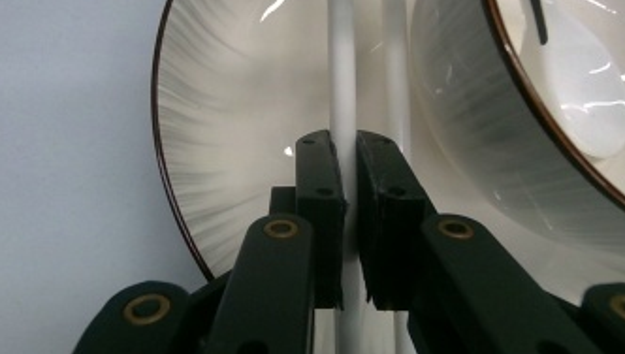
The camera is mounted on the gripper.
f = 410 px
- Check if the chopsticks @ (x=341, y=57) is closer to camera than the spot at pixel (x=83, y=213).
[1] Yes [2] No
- 1
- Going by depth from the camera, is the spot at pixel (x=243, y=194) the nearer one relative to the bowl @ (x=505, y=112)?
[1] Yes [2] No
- 2
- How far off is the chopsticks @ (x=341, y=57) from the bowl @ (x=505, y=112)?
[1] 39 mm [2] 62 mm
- 1
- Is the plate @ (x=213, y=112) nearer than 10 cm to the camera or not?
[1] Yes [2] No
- 2
